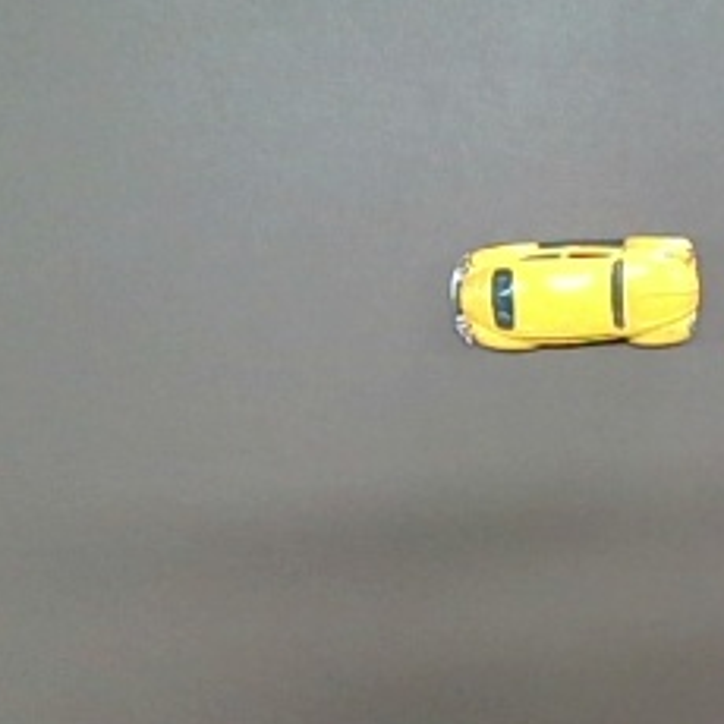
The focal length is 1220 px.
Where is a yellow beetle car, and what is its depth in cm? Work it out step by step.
Position in the image: (524, 297)
Opposite edges: (451, 299), (700, 289)
Apparent size = √((700 - 451)² + (299 - 289)²) = 249 px
Actual size ≈ 10.9 cm
Distance from the camera = focal length × actual size / apparent size = 1220 × 10.9 / 249 = 53.4 cm
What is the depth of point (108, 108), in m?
0.532
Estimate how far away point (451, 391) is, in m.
0.567
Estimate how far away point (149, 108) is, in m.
0.532
